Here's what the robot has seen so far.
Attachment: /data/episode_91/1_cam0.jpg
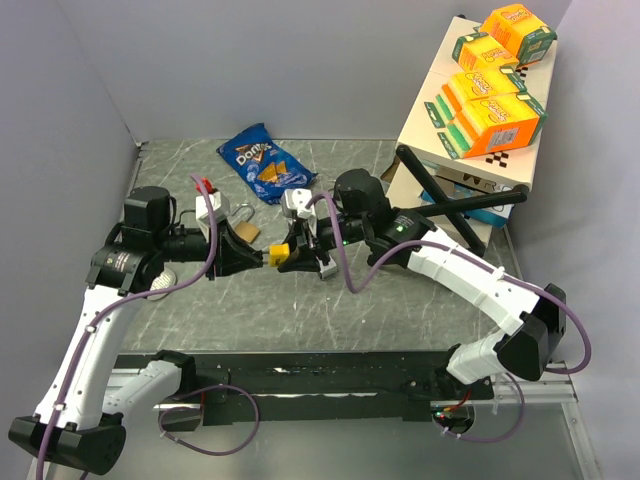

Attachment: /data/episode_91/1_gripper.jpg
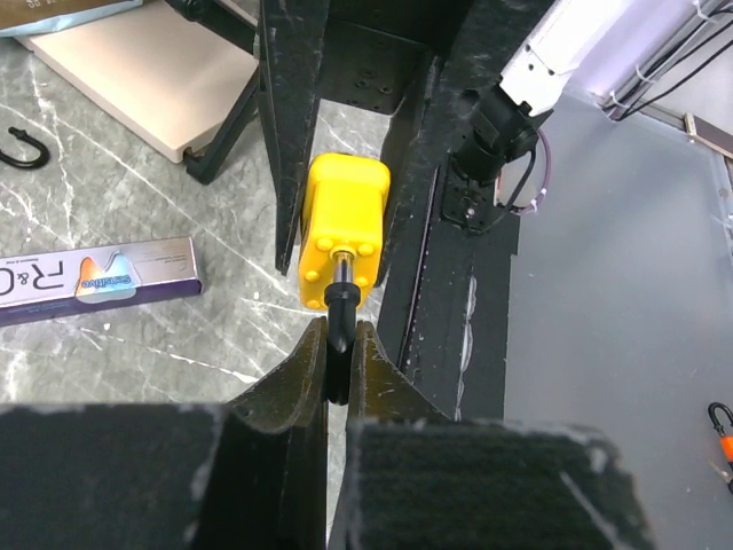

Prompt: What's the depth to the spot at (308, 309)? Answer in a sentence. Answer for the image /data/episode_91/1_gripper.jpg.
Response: The depth of the spot at (308, 309) is 0.482 m.

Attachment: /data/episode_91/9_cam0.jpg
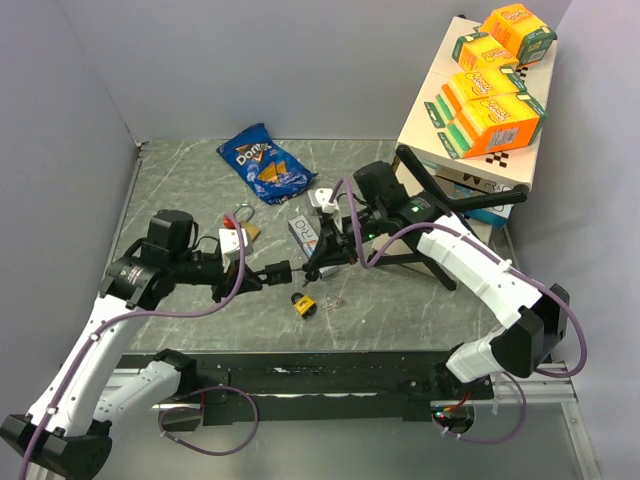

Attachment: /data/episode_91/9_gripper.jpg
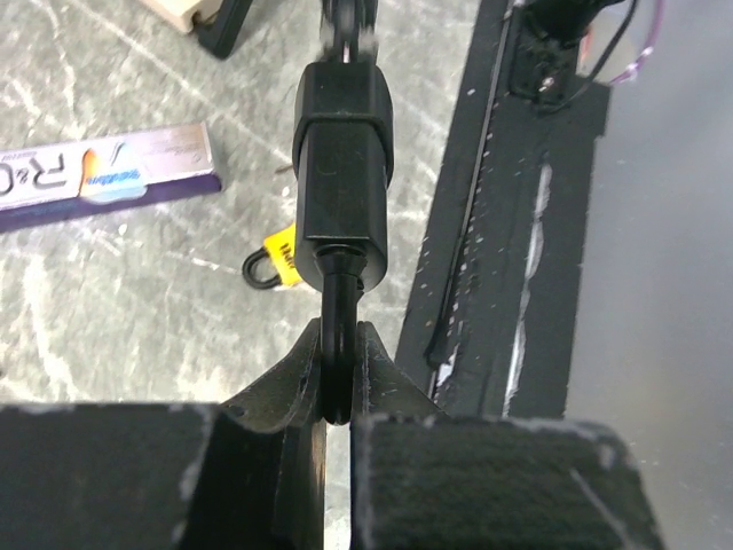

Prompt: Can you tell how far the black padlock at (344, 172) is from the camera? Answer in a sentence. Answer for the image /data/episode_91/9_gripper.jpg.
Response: The depth of the black padlock at (344, 172) is 0.109 m.

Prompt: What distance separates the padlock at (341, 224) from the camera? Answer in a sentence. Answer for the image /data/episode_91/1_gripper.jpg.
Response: The camera is separated from the padlock at (341, 224) by 0.136 m.

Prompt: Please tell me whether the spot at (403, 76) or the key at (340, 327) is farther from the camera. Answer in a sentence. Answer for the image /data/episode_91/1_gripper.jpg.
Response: Comparing how far the spot at (403, 76) and the key at (340, 327) are from the camera, the farther is the spot at (403, 76).

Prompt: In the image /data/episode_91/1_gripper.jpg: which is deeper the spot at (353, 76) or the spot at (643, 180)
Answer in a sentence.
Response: Given the spot at (353, 76) and the spot at (643, 180), the farther one from the lens is the spot at (643, 180).

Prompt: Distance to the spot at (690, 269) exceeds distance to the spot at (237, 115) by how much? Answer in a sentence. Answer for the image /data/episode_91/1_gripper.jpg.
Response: Compared with the spot at (237, 115), the spot at (690, 269) is farther from the lens by 0.192 m.

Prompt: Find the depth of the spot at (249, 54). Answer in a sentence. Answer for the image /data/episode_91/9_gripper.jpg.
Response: The camera's distance to the spot at (249, 54) comes out to 0.436 m.

